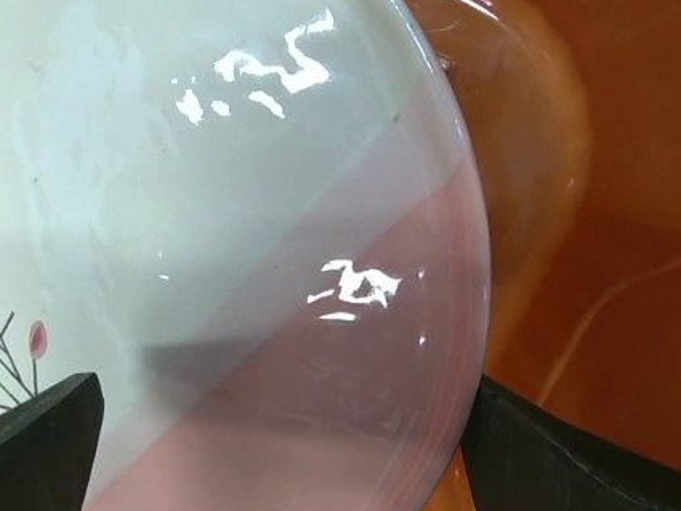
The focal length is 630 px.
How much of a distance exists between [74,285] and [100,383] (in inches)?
0.95

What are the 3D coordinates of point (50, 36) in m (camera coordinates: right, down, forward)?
(-0.061, -0.046, 0.131)

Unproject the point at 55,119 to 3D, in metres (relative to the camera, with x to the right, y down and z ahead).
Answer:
(-0.062, -0.030, 0.136)

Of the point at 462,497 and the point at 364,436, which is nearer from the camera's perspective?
the point at 364,436

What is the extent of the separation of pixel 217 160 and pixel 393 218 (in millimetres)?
38

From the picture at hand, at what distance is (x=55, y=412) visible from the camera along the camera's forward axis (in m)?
0.117

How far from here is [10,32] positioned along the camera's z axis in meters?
0.132

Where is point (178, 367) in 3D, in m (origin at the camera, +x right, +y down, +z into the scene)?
(-0.037, 0.025, 0.139)

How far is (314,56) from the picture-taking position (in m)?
0.123

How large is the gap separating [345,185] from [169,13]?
0.048 meters

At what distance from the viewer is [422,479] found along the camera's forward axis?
0.134 meters

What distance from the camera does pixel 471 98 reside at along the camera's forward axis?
22.2 cm

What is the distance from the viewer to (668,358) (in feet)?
0.514

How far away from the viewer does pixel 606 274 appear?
196mm

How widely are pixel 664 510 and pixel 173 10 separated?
116 millimetres

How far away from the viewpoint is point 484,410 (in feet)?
0.410

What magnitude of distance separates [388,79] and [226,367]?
69mm

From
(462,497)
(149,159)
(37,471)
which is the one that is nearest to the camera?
(37,471)

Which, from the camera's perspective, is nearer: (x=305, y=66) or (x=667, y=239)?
(x=305, y=66)

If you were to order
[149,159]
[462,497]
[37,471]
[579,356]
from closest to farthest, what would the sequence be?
[37,471], [149,159], [579,356], [462,497]

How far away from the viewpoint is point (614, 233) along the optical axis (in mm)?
198

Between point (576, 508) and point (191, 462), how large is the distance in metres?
0.090

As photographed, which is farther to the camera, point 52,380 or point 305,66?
point 52,380
